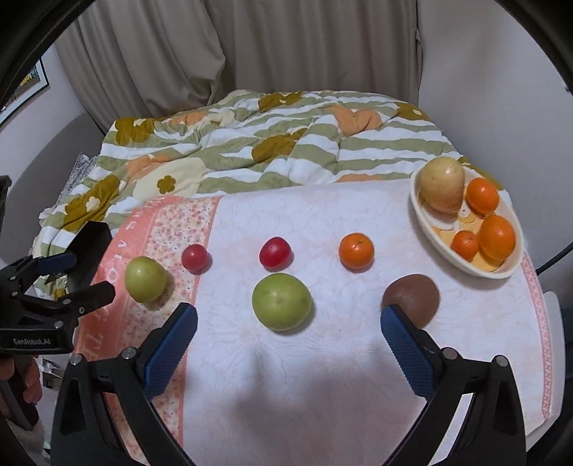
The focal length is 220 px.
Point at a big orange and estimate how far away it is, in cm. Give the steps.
Pixel: (357, 248)
Opposite edges: (356, 232), (356, 270)
Size in pixels = 270 − 232 = 38 px
Actual size ≈ 3.8 cm
Distance from the camera = focal length × actual size / size in pixels = 220 × 3.8 / 38 = 22.0 cm
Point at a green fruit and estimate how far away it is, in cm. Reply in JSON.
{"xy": [281, 298], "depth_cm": 17.2}
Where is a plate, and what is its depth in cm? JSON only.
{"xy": [436, 225], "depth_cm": 23.4}
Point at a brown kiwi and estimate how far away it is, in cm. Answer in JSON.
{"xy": [416, 295], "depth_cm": 16.3}
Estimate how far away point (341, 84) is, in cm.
104.6
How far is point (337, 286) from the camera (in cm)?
21.8
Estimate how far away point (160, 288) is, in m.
0.218
